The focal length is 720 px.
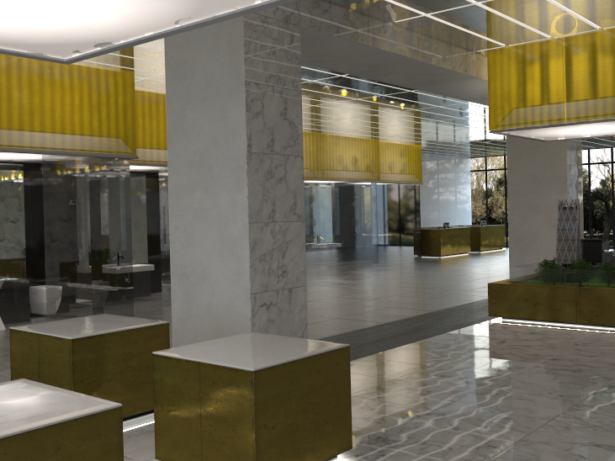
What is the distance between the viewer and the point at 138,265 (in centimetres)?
2121

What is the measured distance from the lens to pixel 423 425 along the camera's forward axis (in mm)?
8676

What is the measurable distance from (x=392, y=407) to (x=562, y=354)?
482 cm

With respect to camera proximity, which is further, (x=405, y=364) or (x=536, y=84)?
(x=536, y=84)

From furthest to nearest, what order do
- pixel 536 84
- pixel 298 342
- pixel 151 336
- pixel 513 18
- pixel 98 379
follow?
pixel 536 84, pixel 513 18, pixel 151 336, pixel 98 379, pixel 298 342

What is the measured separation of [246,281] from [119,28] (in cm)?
485

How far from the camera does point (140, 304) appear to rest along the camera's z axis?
788 inches

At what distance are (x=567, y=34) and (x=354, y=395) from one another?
9211mm

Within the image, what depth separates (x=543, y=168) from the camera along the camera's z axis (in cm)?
2174

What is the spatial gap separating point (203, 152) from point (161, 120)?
30.0ft

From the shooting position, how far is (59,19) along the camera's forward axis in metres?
5.72

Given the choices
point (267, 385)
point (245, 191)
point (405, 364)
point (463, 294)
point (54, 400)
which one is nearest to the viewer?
point (54, 400)

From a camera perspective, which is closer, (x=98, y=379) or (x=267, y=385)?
(x=267, y=385)

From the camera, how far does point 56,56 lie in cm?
702

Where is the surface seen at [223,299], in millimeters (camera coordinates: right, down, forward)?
(-1238, 1016, 10456)

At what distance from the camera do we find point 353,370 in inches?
455

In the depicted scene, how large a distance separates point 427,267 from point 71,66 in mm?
21309

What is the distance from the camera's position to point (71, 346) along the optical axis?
769 cm

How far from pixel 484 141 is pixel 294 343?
32737 millimetres

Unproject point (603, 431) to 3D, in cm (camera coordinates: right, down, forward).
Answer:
(319, 221, 864)

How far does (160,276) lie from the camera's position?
23187mm

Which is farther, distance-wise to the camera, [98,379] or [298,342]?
[98,379]

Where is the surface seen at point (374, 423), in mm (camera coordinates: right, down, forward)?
(749, 2260, 8696)
